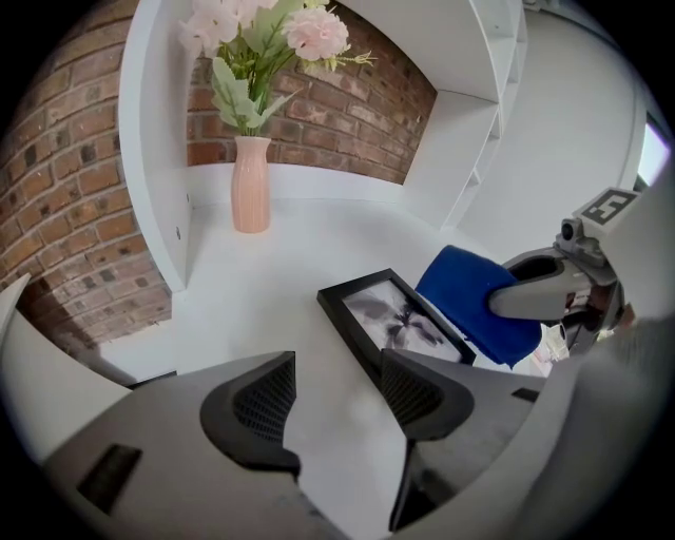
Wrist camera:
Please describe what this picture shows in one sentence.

A robot gripper is in the foreground over a white shelf holding a black picture frame and a pink vase of flowers, while a second robotic gripper holds a blue cloth beside the frame and a brick wall stands behind.

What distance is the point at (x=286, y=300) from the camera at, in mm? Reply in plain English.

The point at (x=286, y=300) sits about 149 mm away.

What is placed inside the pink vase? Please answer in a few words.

Pink flowers with green leaves

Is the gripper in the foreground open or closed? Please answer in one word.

Open

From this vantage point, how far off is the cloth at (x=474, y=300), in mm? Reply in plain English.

Close to 116 mm.

